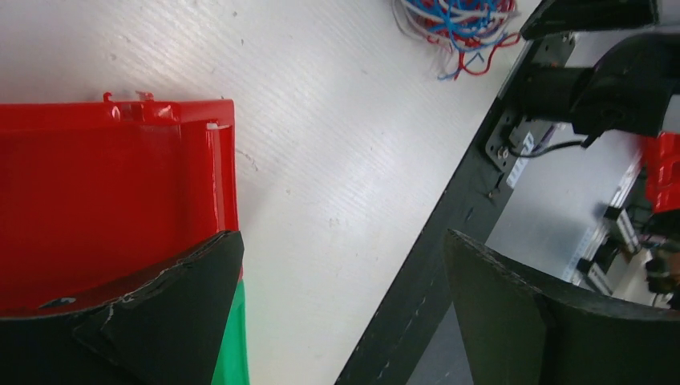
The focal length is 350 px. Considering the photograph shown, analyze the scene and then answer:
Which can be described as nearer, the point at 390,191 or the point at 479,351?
the point at 479,351

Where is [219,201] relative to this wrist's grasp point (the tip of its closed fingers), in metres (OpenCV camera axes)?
(-0.075, -0.015, 0.063)

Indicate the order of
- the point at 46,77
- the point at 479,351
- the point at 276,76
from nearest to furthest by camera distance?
the point at 479,351
the point at 46,77
the point at 276,76

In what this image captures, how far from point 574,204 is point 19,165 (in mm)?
717

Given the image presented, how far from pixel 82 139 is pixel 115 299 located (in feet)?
0.550

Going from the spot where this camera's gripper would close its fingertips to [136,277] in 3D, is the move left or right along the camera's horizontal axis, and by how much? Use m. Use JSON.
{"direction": "left", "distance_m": 0.053}

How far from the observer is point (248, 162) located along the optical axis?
0.847 feet

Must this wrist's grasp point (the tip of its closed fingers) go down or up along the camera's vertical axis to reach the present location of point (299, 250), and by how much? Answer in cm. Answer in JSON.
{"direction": "down", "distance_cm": 3.0}

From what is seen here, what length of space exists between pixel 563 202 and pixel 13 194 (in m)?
0.672

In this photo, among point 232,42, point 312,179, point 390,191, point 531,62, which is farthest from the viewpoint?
point 531,62

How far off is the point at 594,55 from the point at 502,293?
552 millimetres

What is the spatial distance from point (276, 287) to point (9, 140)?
201 mm

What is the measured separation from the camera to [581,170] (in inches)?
22.92

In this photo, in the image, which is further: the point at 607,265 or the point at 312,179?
the point at 607,265

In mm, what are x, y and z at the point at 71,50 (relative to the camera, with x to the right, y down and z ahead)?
(-148, -78, 185)

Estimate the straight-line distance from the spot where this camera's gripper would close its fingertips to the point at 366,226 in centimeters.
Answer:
19.4

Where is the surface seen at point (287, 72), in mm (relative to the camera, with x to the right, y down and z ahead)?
(-42, -90, 255)

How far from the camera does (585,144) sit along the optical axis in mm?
354

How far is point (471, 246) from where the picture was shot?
0.120 meters

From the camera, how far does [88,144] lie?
19.8 cm

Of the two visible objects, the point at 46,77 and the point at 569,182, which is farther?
the point at 569,182

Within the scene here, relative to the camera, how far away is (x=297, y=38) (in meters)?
0.252

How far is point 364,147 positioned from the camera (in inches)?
12.33

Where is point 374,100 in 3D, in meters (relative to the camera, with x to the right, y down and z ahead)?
(0.025, -0.083, 0.304)

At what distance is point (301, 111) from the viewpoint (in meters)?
0.270

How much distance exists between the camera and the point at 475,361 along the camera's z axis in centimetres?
11.3

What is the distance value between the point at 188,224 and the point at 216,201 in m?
0.043
